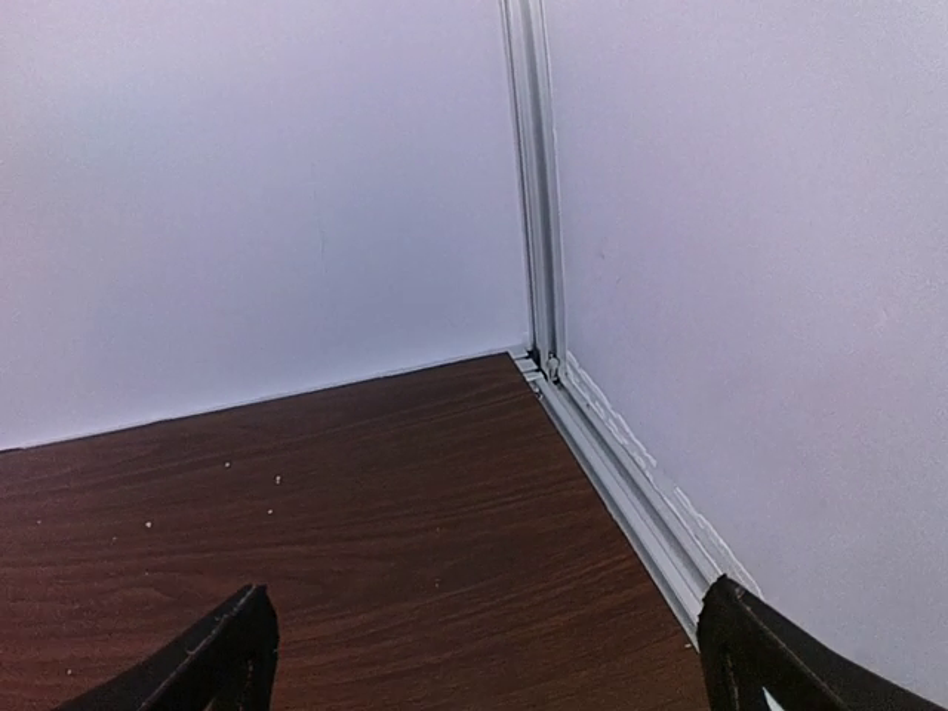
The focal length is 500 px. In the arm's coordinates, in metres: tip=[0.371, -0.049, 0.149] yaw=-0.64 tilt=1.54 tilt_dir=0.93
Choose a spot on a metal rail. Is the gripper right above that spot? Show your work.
Metal rail: pixel (631, 483)
Going straight down, the gripper lands: below the image
Error right in the image ≈ 0.081 m
Error up in the image ≈ 0.190 m
Image right, in the arm's axes = (cos(yaw), sin(yaw)) = (cos(-0.64), sin(-0.64)) = (0.802, -0.597)
Image up, in the arm's axes = (-sin(yaw), cos(yaw)) = (0.597, 0.802)
Move = error right × image right + error up × image up = 0.081 × (0.802, -0.597) + 0.190 × (0.597, 0.802) = (0.178, 0.104) m
New position = tip + move = (0.371, -0.049) + (0.178, 0.104) = (0.549, 0.055) m
Length of the move = √(0.178² + 0.104²) = 0.206 m
Lined up (within 0.02 m)? 0.206 ≥ 0.02, so no
